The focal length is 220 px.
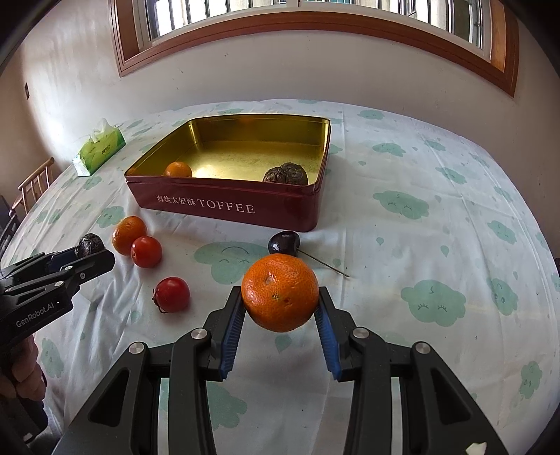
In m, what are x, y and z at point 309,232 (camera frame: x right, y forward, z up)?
(0.028, 0.199, 0.004)

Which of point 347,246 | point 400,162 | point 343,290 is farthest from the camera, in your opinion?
point 400,162

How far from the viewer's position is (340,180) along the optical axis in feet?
0.824

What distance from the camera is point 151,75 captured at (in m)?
0.577

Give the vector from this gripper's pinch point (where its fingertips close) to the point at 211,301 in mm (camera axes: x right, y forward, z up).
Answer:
(-55, 31, -14)

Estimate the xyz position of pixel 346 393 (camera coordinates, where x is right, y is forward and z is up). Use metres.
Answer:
(0.044, 0.109, -0.103)

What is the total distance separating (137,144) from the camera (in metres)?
0.406

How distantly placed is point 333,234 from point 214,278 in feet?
0.373

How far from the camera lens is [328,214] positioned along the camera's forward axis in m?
0.214

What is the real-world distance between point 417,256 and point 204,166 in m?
0.294

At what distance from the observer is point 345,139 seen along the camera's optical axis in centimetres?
32.7

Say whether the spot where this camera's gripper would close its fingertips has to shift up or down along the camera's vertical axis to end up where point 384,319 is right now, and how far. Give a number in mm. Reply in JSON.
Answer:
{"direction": "down", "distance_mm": 26}

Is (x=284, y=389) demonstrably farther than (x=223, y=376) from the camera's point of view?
Yes

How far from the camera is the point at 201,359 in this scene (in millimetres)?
65

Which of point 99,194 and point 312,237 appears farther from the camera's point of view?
point 99,194

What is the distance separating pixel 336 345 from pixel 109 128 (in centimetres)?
60.7

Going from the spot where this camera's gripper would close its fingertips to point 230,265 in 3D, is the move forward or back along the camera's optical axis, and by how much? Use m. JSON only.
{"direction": "forward", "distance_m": 0.052}

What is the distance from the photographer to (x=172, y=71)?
56.2 centimetres

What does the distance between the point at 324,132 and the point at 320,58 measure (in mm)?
422

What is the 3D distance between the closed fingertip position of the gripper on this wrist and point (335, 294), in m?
0.052

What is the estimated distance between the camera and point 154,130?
0.454 meters

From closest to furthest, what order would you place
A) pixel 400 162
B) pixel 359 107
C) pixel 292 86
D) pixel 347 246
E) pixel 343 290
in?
pixel 343 290
pixel 347 246
pixel 400 162
pixel 359 107
pixel 292 86

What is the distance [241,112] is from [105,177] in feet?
1.122

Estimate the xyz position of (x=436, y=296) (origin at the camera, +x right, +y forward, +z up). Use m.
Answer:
(0.138, 0.147, -0.052)

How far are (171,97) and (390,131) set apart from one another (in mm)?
801

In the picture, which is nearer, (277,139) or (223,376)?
(223,376)

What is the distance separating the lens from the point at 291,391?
0.114 metres
